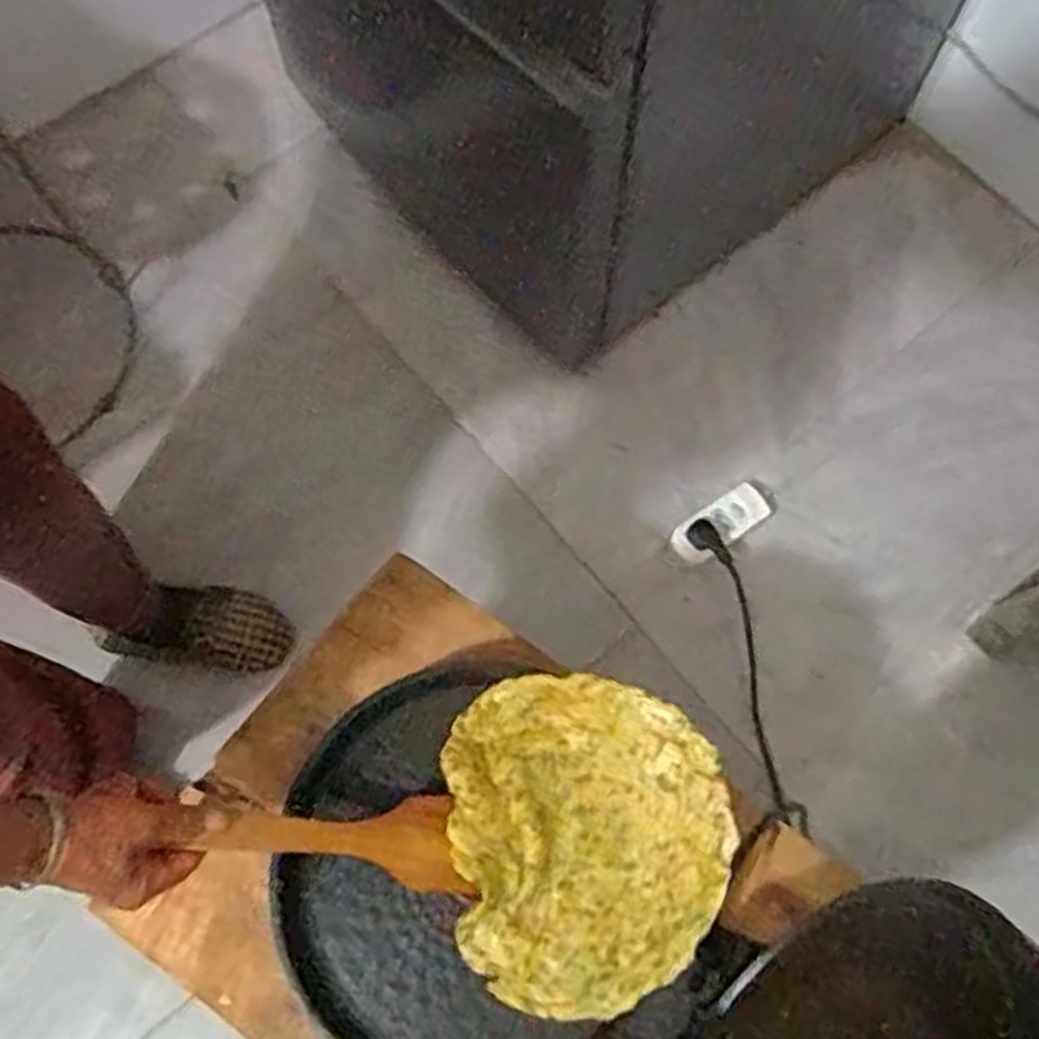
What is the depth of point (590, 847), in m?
0.627
